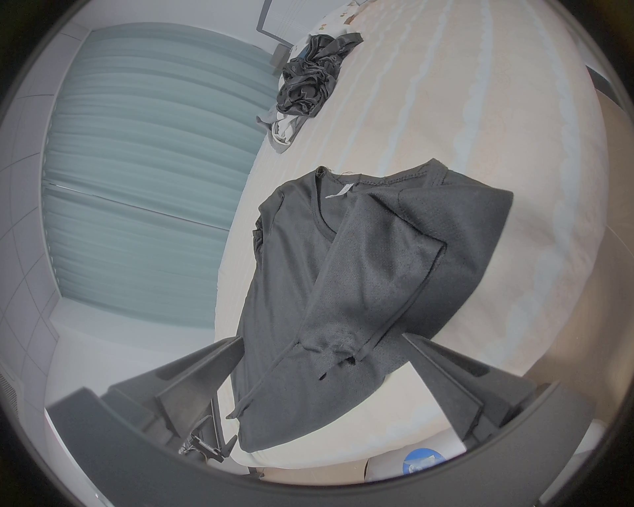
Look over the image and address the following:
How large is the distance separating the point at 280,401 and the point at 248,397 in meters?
0.175

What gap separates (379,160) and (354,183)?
3.6 centimetres

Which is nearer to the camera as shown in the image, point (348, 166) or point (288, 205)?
point (348, 166)

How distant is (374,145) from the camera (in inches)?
6.52

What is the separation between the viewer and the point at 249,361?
321 mm

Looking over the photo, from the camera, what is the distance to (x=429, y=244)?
3.72 inches

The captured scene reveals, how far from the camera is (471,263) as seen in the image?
0.075 meters

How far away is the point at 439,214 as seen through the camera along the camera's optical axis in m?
0.091

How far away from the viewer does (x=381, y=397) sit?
9.9 cm

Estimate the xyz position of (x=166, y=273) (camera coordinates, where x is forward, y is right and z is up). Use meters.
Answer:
(1.533, -1.689, -0.222)

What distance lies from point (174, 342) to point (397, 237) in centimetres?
278.0

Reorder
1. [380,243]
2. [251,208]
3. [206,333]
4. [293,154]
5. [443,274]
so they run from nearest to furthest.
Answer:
[443,274] → [380,243] → [293,154] → [251,208] → [206,333]

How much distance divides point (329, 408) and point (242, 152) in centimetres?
173.3

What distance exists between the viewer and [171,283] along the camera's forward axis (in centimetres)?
160.8

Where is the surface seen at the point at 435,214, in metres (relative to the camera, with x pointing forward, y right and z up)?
(0.094, 0.075, 0.025)

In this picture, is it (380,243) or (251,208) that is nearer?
(380,243)

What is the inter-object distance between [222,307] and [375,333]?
3.094ft

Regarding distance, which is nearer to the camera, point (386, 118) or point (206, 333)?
point (386, 118)

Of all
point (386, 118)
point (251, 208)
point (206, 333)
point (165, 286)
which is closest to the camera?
point (386, 118)

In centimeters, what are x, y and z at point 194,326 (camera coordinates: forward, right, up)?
(203.2, -176.9, -104.8)

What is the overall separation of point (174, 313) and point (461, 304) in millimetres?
2696

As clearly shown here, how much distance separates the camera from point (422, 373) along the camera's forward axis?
0.204ft

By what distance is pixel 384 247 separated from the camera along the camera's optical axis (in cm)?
12.3
